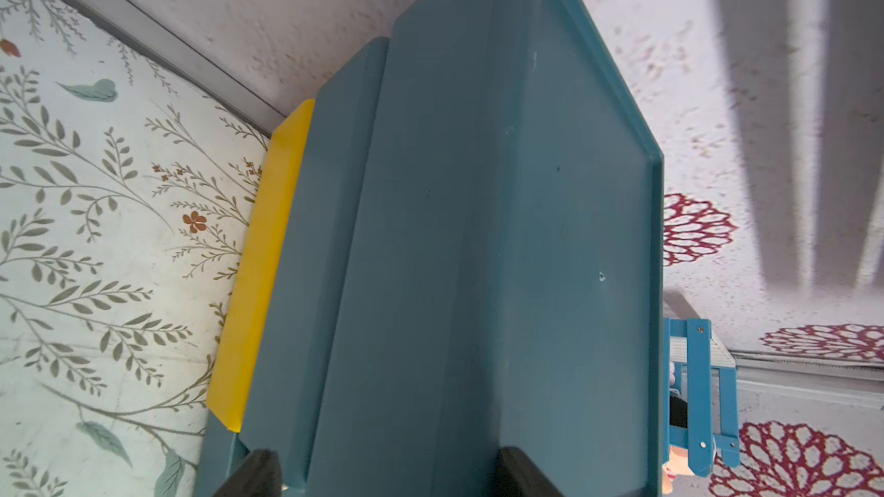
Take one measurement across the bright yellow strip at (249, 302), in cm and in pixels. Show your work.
Physical span ≈ 19.2 cm
Opposite edges: (221, 421), (297, 109)
Apparent span = sqrt((297 - 221)^2 + (421 - 109)^2) = 321 px
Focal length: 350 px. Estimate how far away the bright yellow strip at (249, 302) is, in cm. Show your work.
Distance = focal length * physical span / apparent span = 350 * 19.2 / 321 = 20.9 cm
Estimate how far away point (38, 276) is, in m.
0.194
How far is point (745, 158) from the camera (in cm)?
25.2
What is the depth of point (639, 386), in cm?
18.8
